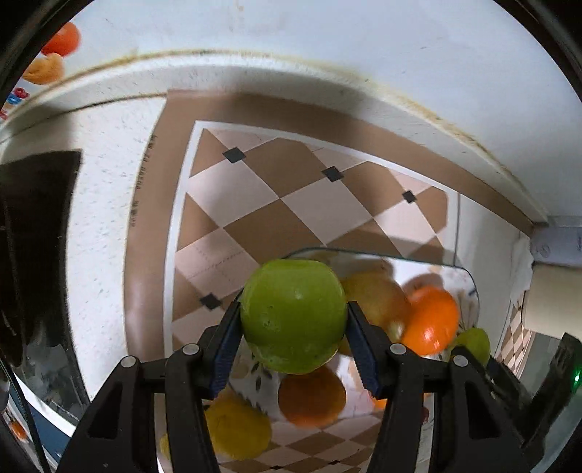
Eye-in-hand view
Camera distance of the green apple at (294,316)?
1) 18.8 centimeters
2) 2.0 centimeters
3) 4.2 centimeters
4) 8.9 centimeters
4
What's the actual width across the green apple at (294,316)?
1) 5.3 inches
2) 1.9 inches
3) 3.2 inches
2
